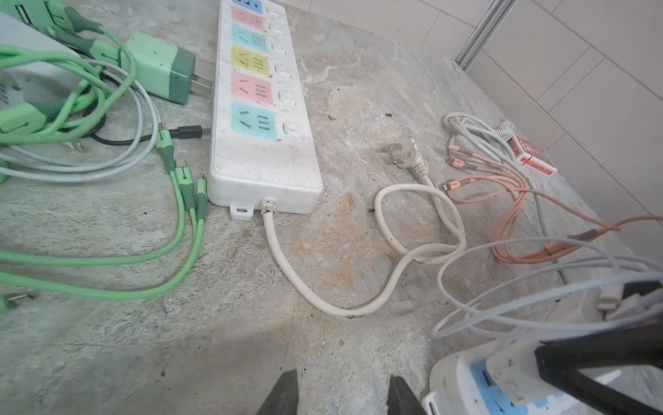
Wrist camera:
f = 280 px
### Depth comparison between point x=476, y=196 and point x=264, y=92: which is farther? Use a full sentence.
Of the pair point x=476, y=196 and point x=264, y=92, the one farther out is point x=476, y=196.

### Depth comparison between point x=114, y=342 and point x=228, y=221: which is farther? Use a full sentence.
Of the pair point x=114, y=342 and point x=228, y=221, the one farther out is point x=228, y=221.

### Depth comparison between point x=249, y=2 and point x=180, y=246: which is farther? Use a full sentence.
Of the pair point x=249, y=2 and point x=180, y=246, the one farther out is point x=249, y=2.

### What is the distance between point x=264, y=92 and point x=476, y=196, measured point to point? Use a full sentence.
Point x=476, y=196 lies at a distance from point x=264, y=92 of about 28.7 centimeters.

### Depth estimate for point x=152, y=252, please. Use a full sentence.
Seen from the camera, point x=152, y=252 lies at a depth of 15.3 centimeters.

